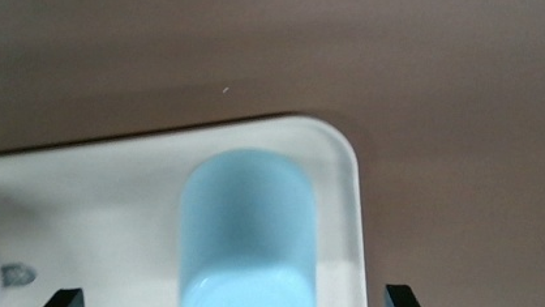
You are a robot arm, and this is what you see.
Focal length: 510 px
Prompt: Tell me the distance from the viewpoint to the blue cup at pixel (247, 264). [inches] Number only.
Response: 7.4

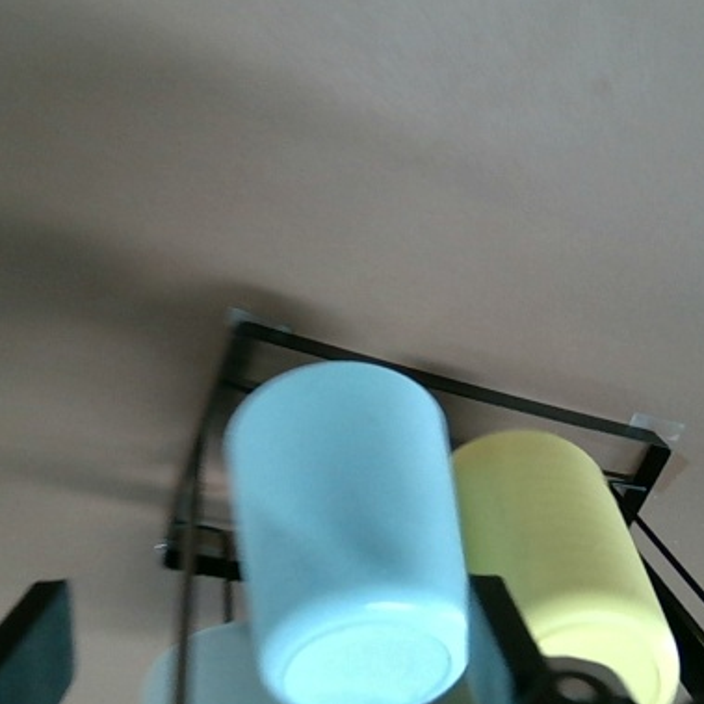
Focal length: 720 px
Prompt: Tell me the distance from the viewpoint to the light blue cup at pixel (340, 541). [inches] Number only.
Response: 7.6

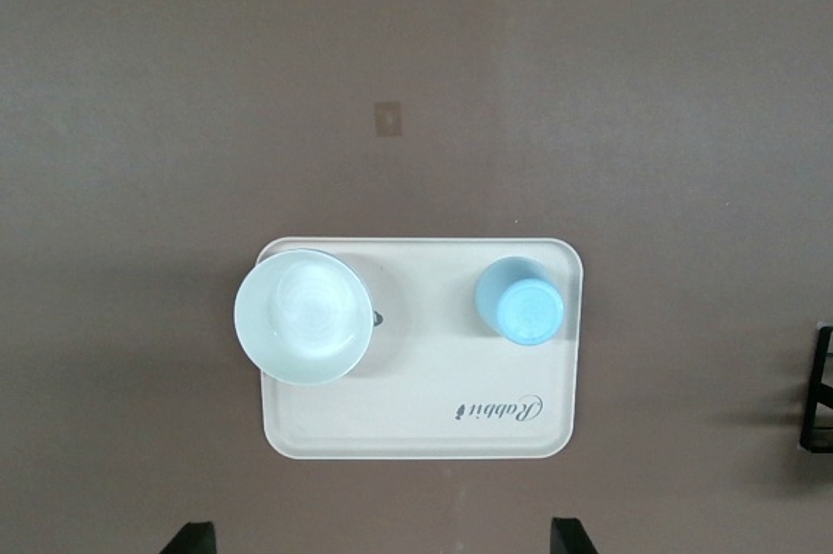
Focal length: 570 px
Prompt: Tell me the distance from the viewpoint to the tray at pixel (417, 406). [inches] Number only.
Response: 22.3

